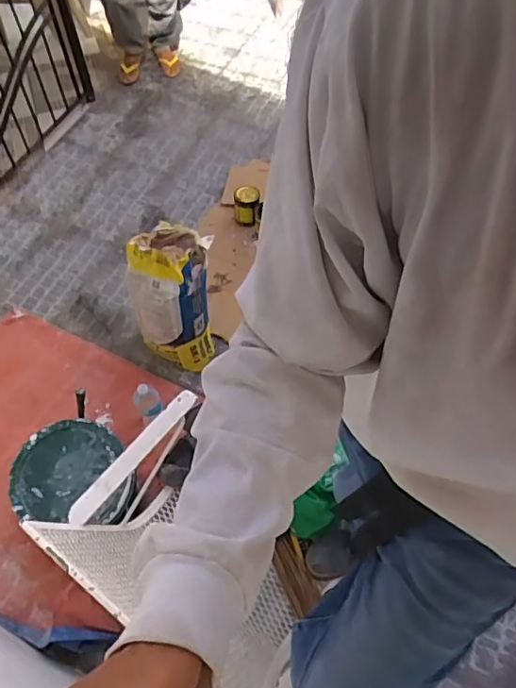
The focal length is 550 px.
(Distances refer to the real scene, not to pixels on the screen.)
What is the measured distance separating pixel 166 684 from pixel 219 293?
74.72 inches

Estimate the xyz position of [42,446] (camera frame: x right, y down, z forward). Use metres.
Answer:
(-0.551, 0.263, 1.400)

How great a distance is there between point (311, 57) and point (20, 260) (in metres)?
2.169

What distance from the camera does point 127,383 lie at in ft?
6.192

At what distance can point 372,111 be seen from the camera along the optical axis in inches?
8.81

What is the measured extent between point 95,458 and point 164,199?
51.76 inches

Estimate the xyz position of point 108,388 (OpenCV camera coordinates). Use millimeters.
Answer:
(-517, 153, 1892)

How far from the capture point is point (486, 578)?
1.822 ft

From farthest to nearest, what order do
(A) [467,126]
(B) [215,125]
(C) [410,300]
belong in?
(B) [215,125] > (C) [410,300] > (A) [467,126]

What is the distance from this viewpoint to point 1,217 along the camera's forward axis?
7.599ft

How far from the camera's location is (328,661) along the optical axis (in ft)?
2.045

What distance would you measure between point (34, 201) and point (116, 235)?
0.487 metres

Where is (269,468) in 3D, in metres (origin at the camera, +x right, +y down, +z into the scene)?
(0.007, 0.073, 0.324)

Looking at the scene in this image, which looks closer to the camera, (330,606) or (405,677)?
(405,677)

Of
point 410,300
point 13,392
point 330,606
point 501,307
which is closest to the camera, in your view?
point 501,307

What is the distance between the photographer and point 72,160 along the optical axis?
2.435 m

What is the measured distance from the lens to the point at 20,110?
237.7 cm

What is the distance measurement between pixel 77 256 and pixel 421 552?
1898mm

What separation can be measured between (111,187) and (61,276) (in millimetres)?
498

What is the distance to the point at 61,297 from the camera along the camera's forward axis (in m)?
2.077

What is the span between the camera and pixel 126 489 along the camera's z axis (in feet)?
4.482

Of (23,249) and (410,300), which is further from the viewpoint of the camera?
(23,249)

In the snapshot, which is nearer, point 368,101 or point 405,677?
point 368,101
